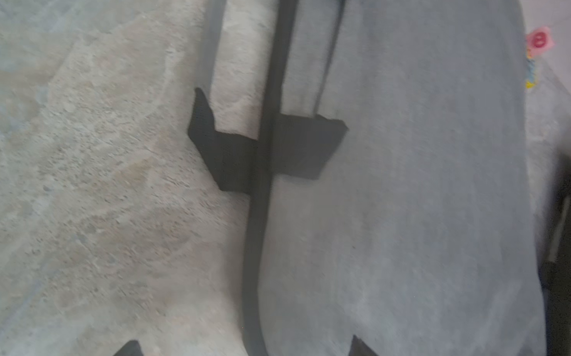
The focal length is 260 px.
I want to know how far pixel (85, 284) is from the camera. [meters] 0.113
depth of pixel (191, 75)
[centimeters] 15.9
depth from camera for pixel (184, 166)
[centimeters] 14.8
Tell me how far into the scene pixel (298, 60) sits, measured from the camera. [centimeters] 16.2
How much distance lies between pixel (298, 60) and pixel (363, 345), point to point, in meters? 0.141
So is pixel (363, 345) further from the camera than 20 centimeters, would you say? no
